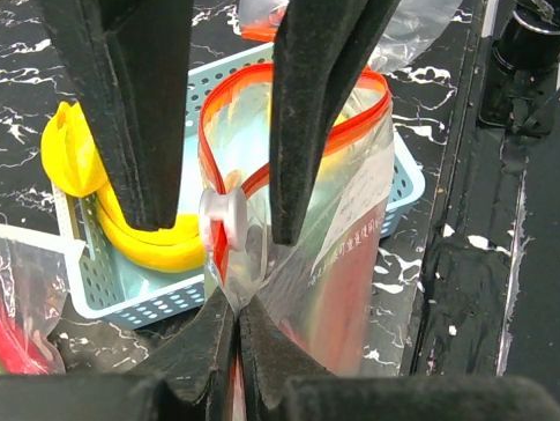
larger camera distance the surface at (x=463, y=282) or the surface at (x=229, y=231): the surface at (x=463, y=282)
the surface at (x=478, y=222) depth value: 45cm
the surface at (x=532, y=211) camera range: 44cm
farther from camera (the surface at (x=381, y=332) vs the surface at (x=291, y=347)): the surface at (x=381, y=332)
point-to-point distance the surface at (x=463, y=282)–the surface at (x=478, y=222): 6cm
